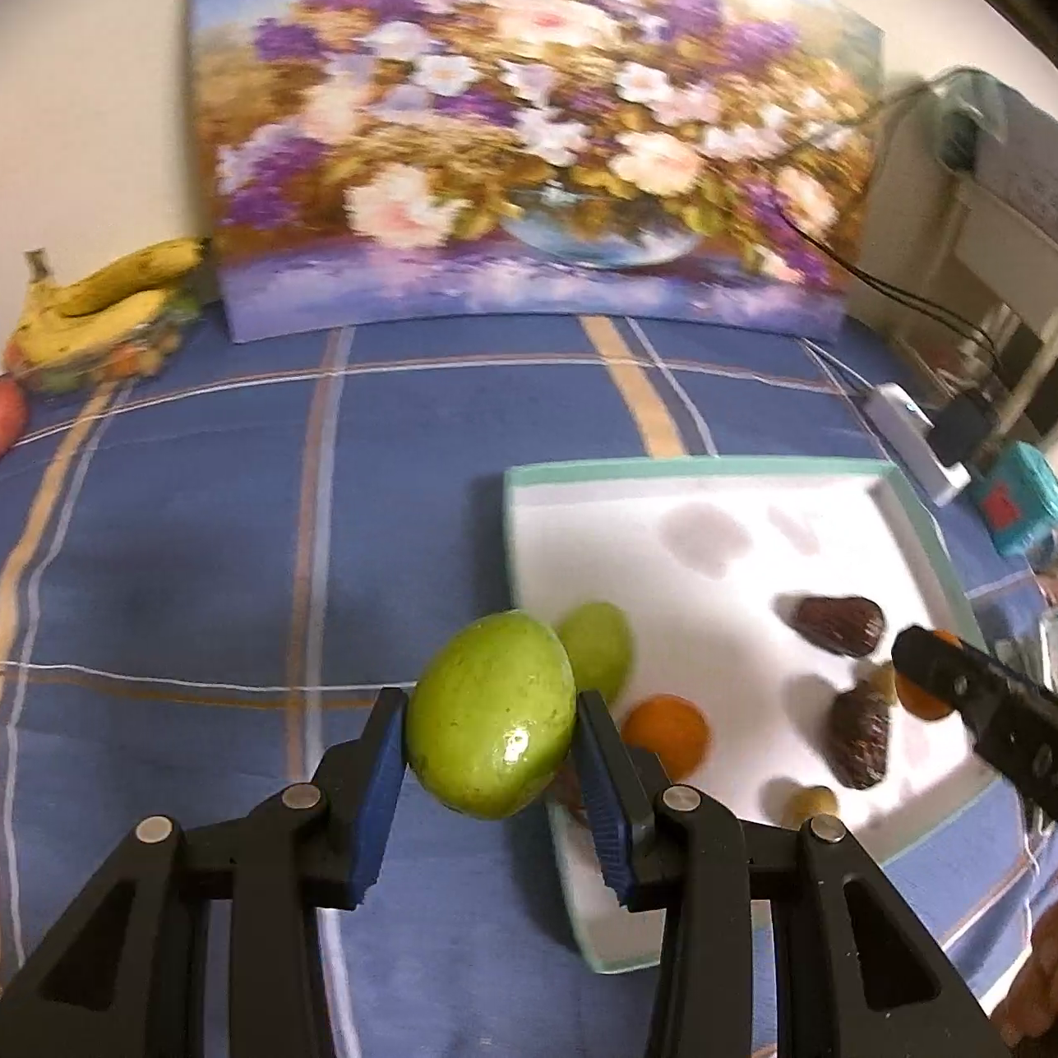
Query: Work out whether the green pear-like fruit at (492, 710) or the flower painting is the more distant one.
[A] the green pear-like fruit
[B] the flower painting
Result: [B]
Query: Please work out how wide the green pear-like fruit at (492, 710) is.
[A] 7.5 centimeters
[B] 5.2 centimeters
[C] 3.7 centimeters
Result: [C]
